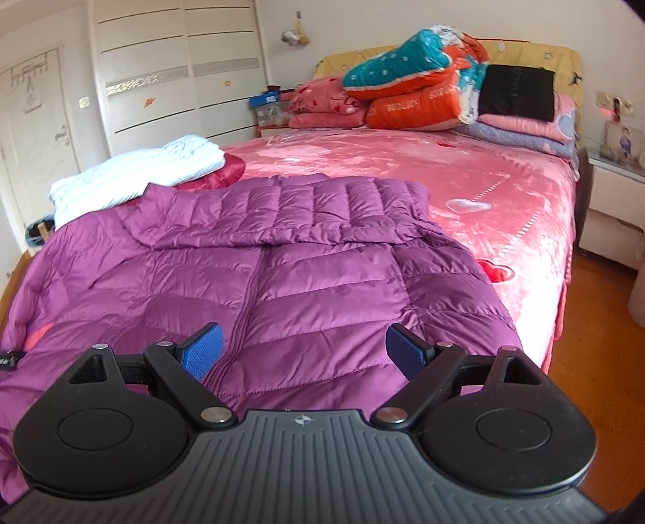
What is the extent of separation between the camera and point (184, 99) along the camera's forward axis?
6.926ft

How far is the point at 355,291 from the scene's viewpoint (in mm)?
277

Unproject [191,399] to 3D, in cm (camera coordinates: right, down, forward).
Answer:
(-2.8, 3.3, 6.3)

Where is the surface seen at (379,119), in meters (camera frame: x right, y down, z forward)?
(0.343, -0.689, 1.329)

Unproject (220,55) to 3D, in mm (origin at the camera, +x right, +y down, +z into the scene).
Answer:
(-798, -1839, 2156)

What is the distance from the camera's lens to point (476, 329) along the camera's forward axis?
0.688ft

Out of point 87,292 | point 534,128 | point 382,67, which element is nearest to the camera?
point 87,292

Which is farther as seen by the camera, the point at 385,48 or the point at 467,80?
the point at 385,48

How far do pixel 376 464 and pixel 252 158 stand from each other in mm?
1090

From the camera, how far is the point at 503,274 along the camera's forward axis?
30.0 centimetres

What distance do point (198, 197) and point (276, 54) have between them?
2.571 metres

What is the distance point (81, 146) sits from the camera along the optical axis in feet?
6.540

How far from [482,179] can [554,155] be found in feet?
2.000

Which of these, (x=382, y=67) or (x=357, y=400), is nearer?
(x=357, y=400)

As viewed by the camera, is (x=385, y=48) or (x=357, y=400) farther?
(x=385, y=48)

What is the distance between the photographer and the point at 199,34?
1941 mm

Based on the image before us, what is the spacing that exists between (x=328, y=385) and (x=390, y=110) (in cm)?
135.8

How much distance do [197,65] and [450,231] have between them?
260.1cm

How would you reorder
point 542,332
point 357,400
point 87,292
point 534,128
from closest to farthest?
point 357,400
point 542,332
point 87,292
point 534,128

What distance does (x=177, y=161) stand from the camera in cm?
58.4

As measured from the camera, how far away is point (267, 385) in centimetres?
19.1

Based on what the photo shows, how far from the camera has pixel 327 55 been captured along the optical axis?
6.356 feet

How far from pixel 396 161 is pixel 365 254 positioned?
58.0cm
